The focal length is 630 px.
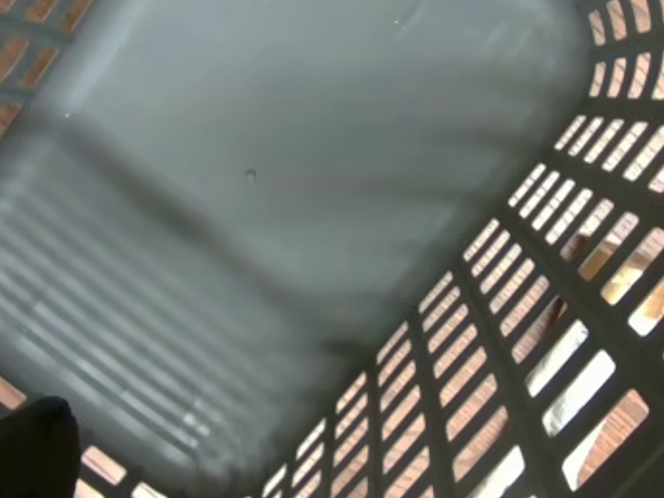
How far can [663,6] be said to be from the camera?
0.228m

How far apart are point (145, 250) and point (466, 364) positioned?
20.8 centimetres

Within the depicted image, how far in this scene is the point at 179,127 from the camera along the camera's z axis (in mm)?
354

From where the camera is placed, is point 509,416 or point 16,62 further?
point 16,62

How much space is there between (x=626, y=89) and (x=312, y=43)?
0.163 m

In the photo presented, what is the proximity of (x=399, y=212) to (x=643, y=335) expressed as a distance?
20.1 centimetres

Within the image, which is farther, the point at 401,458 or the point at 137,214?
the point at 137,214

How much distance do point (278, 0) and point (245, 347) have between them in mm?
196

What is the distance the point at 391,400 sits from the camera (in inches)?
11.42

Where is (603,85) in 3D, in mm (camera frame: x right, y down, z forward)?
(134, -81, 293)

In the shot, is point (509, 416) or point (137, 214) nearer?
point (509, 416)

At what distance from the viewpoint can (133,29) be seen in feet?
1.133

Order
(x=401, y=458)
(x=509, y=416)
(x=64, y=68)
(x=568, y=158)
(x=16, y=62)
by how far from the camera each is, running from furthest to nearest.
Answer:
1. (x=64, y=68)
2. (x=16, y=62)
3. (x=568, y=158)
4. (x=401, y=458)
5. (x=509, y=416)

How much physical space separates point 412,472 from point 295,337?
0.155 meters

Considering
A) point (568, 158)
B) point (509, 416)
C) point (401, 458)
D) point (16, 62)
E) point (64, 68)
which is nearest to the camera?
point (509, 416)

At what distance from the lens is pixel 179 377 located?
38.3 cm

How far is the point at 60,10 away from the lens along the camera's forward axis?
317 millimetres

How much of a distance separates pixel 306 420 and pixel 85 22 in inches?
9.87

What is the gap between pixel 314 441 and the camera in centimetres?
35.3

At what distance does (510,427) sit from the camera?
0.186m

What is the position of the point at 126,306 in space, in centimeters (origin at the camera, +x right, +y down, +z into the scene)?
(-11.8, 3.3, 37.9)

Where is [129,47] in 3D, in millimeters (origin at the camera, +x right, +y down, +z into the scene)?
(-110, -111, 348)

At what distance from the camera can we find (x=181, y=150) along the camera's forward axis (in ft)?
1.170
